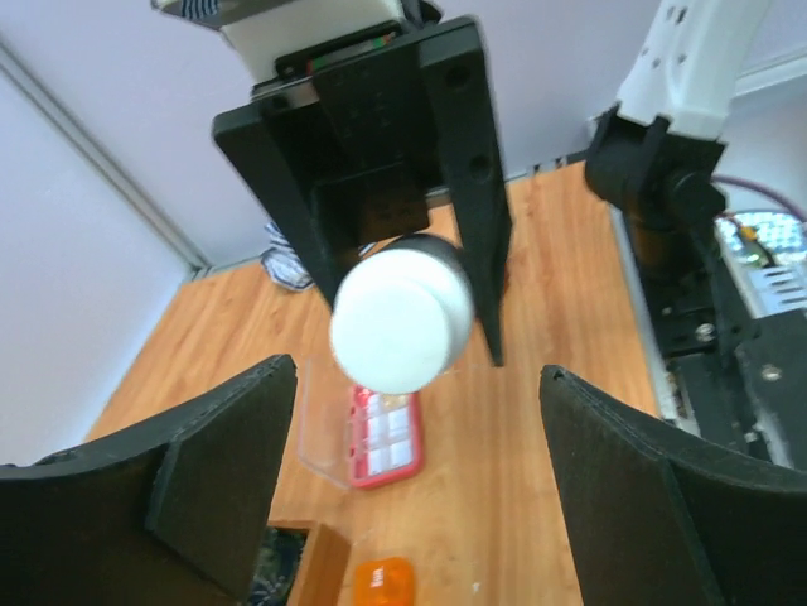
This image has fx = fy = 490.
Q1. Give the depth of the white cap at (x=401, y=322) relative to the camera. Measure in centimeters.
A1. 15 cm

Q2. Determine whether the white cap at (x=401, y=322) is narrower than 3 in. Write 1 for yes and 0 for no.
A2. 1

